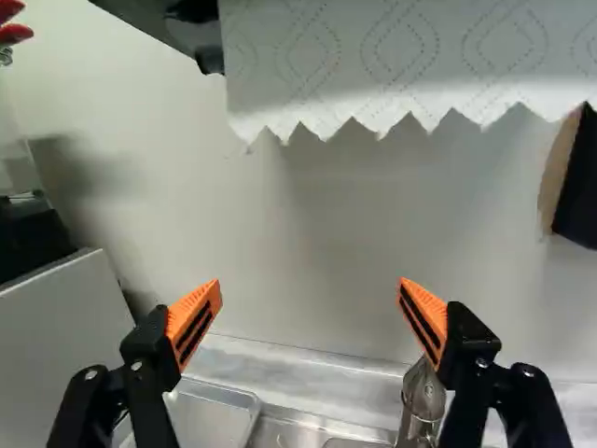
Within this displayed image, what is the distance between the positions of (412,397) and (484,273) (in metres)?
0.183

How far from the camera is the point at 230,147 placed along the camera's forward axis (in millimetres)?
316

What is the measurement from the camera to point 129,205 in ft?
1.308

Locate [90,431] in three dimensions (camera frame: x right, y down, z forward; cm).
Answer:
(-8.5, 7.8, 8.2)

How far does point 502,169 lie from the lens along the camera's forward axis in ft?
0.819

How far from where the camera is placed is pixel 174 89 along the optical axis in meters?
0.306

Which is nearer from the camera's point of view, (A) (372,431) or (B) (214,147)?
(B) (214,147)

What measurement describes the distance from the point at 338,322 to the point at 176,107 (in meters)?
0.415

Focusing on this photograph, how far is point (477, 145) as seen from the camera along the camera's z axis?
0.810 ft

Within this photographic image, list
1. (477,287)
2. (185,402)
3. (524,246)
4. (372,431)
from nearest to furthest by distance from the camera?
1. (524,246)
2. (477,287)
3. (372,431)
4. (185,402)

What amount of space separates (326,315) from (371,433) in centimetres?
20.4

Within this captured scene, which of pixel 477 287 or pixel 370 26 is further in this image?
pixel 477 287

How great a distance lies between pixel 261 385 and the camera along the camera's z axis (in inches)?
17.35

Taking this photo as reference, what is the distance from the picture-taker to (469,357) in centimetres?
10.6

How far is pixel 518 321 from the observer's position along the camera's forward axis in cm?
30.7

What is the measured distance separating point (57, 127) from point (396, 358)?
721mm

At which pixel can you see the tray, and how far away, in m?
(219,420), 0.400 m

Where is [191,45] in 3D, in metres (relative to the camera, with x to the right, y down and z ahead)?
(-0.075, -0.122, 0.142)
